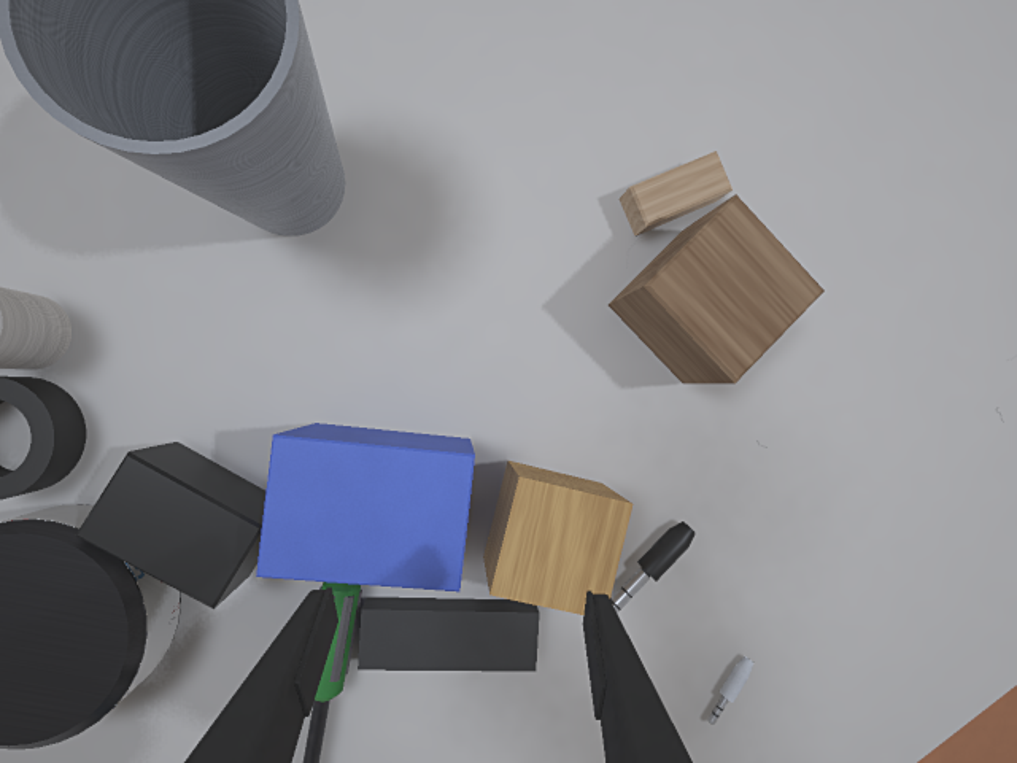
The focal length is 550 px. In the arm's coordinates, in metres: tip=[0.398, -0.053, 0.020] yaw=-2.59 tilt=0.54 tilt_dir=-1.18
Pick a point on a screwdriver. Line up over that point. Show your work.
Screwdriver: pixel (334, 665)
Going straight down, the gripper lands at: (458, 541)
Offset right in the picture ≈ -0.050 m
Offset up in the picture ≈ -0.064 m
Picture right, in the arm's axes = (cos(yaw), sin(yaw)) = (cos(-2.59), sin(-2.59)) = (-0.852, -0.524)
Picture up, in the arm's axes = (-sin(yaw), cos(yaw)) = (0.524, -0.852)
Move = offset right · picture right + offset up · picture up = -0.050 · (-0.852, -0.524) + (-0.064) · (0.524, -0.852) = (0.009, 0.081) m
New position = tip + move = (0.398, -0.053) + (0.009, 0.081) = (0.407, 0.028) m
Distance to move = √(0.009² + 0.081²) = 0.081 m
Lined up to begin with (within 0.02 m)? 0.081 ≥ 0.02, so no
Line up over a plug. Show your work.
Plug: pixel (655, 561)
Going straight down, the gripper lands at: (458, 541)
Offset right in the picture ≈ 0.089 m
Offset up in the picture ≈ -0.025 m
Picture right, in the arm's axes = (cos(yaw), sin(yaw)) = (cos(-2.59), sin(-2.59)) = (-0.852, -0.524)
Picture up, in the arm's axes = (-sin(yaw), cos(yaw)) = (0.524, -0.852)
Move = offset right · picture right + offset up · picture up = 0.089 · (-0.852, -0.524) + (-0.025) · (0.524, -0.852) = (-0.089, -0.025) m
New position = tip + move = (0.398, -0.053) + (-0.089, -0.025) = (0.309, -0.078) m
Distance to move = √((-0.089)² + (-0.025)²) = 0.092 m
Lined up to begin with (within 0.02 m)? 0.092 ≥ 0.02, so no
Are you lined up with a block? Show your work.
Block: pixel (553, 538)
Going straight down, the gripper lands at: (458, 541)
Offset right in the picture ≈ 0.036 m
Offset up in the picture ≈ -0.004 m
Picture right, in the arm's axes = (cos(yaw), sin(yaw)) = (cos(-2.59), sin(-2.59)) = (-0.852, -0.524)
Picture up, in the arm's axes = (-sin(yaw), cos(yaw)) = (0.524, -0.852)
Move = offset right · picture right + offset up · picture up = 0.036 · (-0.852, -0.524) + (-0.004) · (0.524, -0.852) = (-0.033, -0.015) m
New position = tip + move = (0.398, -0.053) + (-0.033, -0.015) = (0.365, -0.068) m
Distance to move = √((-0.033)² + (-0.015)²) = 0.036 m
Lined up (within 0.02 m)? 0.036 ≥ 0.02, so no
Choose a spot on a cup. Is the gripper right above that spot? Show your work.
Cup: pixel (189, 92)
Going straight down, the gripper lands at: (458, 541)
Offset right in the picture ≈ -0.098 m
Offset up in the picture ≈ 0.156 m
Picture right, in the arm's axes = (cos(yaw), sin(yaw)) = (cos(-2.59), sin(-2.59)) = (-0.852, -0.524)
Picture up, in the arm's axes = (-sin(yaw), cos(yaw)) = (0.524, -0.852)
Move = offset right · picture right + offset up · picture up = -0.098 · (-0.852, -0.524) + 0.156 · (0.524, -0.852) = (0.165, -0.082) m
New position = tip + move = (0.398, -0.053) + (0.165, -0.082) = (0.563, -0.135) m
Distance to move = √(0.165² + (-0.082)²) = 0.184 m
Lined up (within 0.02 m)? 0.184 ≥ 0.02, so no
